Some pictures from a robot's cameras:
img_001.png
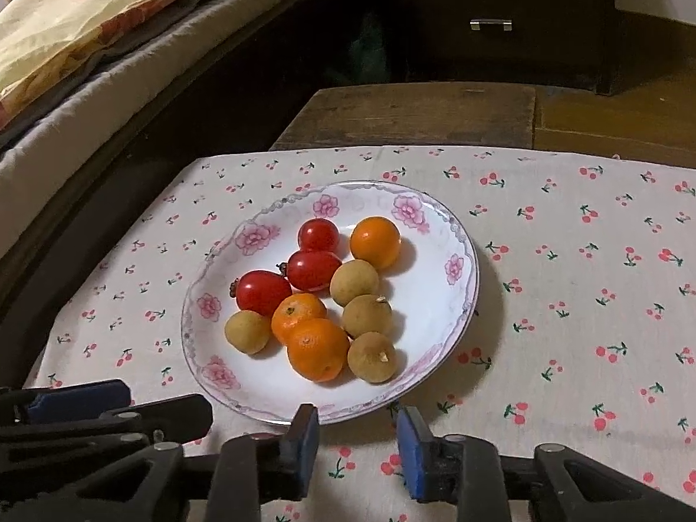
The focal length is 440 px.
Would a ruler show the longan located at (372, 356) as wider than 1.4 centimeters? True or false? True.
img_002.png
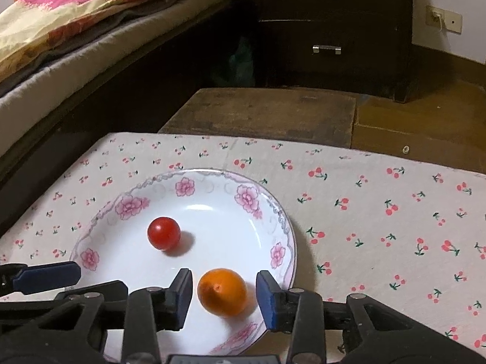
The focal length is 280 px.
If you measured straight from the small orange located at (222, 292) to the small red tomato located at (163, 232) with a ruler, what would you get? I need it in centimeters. 7.9 centimeters.
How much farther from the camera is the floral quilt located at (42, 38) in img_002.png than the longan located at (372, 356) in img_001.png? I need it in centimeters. 8.5 centimeters.
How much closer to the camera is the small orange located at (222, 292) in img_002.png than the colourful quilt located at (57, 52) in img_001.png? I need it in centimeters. 13.6 centimeters.
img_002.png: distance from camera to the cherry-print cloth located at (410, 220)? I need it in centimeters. 20.9 centimeters.
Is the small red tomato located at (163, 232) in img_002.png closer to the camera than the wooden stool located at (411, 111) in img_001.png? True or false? True.
